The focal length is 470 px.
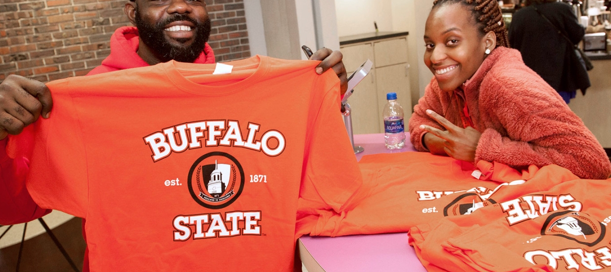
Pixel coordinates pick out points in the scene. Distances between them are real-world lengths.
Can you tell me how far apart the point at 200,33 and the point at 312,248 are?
94cm

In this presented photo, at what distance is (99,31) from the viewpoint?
476 cm

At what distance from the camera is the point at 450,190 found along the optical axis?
55.1 inches

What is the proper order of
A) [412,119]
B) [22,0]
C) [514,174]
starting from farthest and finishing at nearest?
[22,0]
[412,119]
[514,174]

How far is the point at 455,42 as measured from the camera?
1.63 meters

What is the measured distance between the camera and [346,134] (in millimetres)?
1375

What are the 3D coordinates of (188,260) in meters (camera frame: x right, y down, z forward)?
(-0.32, 0.34, 1.28)

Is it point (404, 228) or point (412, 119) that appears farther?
point (412, 119)

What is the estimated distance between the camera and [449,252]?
3.36 ft

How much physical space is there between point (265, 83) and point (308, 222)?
42cm

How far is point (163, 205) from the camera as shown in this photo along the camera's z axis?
1286 millimetres

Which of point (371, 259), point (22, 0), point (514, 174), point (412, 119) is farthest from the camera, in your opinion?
point (22, 0)

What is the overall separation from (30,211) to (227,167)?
0.72 meters

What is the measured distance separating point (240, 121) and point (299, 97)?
7.0 inches

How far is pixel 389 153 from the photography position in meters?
1.89

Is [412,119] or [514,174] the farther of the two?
[412,119]

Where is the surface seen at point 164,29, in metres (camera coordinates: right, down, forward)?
(-0.51, -0.38, 1.70)

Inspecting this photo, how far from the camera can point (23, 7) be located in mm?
4457

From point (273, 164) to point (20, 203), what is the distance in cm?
82

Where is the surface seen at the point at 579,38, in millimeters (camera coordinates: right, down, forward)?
(2180, -772, 3708)

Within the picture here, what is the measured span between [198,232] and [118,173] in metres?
0.27

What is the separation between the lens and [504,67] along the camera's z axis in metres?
1.54

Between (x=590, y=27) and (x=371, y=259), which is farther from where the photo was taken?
(x=590, y=27)
